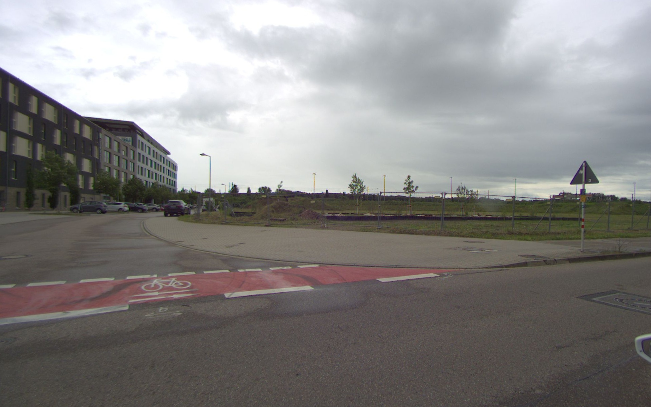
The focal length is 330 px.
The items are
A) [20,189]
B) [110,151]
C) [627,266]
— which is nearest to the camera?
[627,266]

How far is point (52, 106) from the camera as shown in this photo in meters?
50.9

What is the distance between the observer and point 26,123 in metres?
44.7

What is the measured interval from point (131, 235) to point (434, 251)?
500 inches

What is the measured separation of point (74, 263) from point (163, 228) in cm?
1140

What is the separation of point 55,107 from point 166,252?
58996 mm

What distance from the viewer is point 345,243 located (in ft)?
37.2

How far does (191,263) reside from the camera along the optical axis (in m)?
7.52

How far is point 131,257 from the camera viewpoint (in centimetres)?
806

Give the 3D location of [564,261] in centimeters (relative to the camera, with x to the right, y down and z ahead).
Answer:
(619, 140, 874)

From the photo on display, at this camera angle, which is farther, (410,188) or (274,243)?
(410,188)

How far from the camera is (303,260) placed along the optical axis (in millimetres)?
8217

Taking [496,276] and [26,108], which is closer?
[496,276]

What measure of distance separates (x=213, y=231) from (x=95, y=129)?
220 feet

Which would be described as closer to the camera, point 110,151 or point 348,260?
point 348,260

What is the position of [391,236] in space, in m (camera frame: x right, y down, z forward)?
(2.53, 1.18, 13.41)

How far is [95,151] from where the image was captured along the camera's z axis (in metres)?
66.7

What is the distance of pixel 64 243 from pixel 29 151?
47.7 meters

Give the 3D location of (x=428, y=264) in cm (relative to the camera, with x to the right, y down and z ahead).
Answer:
(238, 133, 795)

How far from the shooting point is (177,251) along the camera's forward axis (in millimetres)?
9386

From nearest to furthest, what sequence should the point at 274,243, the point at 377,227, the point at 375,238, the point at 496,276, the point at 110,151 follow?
the point at 496,276
the point at 274,243
the point at 375,238
the point at 377,227
the point at 110,151

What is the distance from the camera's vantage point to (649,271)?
24.8 feet

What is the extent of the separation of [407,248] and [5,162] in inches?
2035
